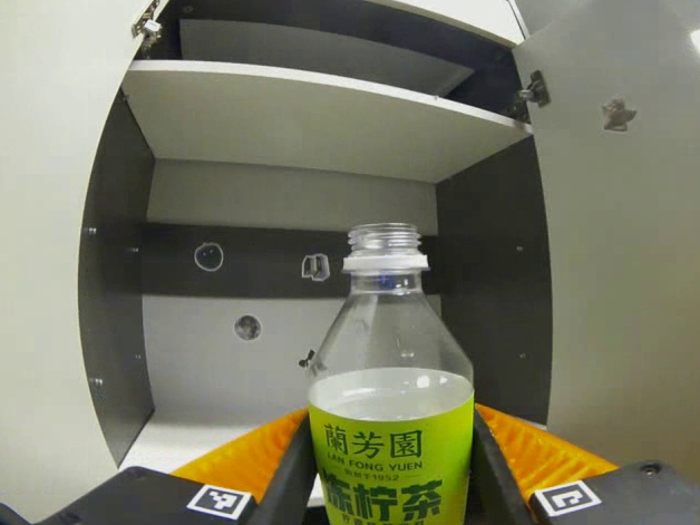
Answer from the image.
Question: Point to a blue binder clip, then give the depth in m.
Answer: I can't see the blue binder clip here.

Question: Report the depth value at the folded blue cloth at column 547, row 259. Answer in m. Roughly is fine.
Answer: I can't find the folded blue cloth in this picture.

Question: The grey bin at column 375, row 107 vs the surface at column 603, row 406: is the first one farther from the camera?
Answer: I don't see the grey bin anywhere in the frame.

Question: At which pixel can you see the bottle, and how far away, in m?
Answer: column 391, row 460, 0.10 metres

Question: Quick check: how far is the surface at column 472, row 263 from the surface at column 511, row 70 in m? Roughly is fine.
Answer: 0.35 metres

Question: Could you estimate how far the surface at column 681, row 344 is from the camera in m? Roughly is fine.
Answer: 0.21 metres

